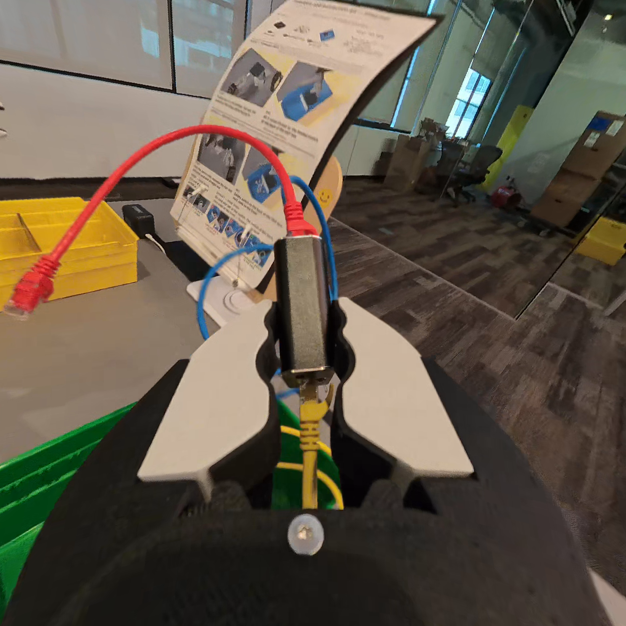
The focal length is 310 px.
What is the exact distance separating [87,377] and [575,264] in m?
5.25

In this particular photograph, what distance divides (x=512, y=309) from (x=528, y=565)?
120.02 inches

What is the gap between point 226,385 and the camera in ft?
0.28

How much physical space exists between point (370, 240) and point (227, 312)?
2734 mm

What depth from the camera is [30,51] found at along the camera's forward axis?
212.5 centimetres

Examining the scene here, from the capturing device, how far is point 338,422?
0.07 metres

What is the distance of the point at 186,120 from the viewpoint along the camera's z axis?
2949 millimetres

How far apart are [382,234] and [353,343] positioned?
136.93 inches

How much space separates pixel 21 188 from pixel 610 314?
5.21 metres

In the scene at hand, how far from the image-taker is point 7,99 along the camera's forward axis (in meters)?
2.11

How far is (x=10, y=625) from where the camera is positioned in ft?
0.14

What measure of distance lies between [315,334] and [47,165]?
3315 mm

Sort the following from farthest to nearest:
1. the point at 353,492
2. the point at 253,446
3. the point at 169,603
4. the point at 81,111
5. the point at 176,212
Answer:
the point at 81,111 > the point at 176,212 > the point at 353,492 > the point at 253,446 > the point at 169,603

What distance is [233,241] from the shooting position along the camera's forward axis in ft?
1.64

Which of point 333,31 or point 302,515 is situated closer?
point 302,515

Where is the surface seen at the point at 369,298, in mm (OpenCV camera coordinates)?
(400, -95, 2227)

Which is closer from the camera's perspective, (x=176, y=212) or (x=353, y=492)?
(x=353, y=492)

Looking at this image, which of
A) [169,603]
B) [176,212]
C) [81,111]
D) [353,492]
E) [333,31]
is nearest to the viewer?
[169,603]

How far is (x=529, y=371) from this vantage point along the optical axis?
1950 mm

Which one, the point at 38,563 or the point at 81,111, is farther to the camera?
the point at 81,111

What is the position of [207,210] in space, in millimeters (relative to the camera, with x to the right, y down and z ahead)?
(-186, -177, 538)

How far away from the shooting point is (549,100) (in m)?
5.00

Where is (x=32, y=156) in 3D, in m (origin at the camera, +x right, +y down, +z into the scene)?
(-2.122, -1.175, 2.330)
